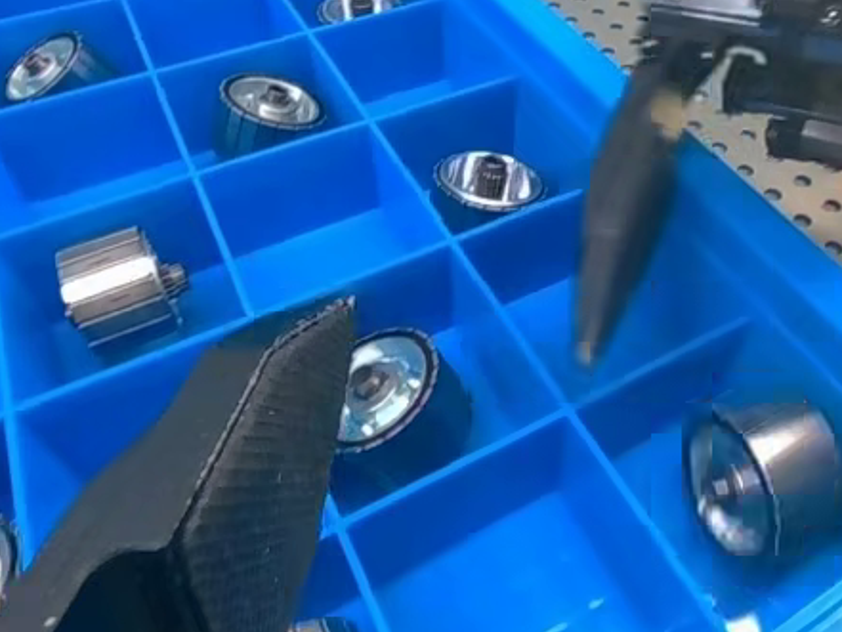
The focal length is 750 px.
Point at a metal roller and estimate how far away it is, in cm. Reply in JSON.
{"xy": [764, 464], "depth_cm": 15.0}
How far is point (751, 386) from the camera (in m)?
0.17
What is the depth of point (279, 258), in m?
0.23
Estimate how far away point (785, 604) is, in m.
0.16
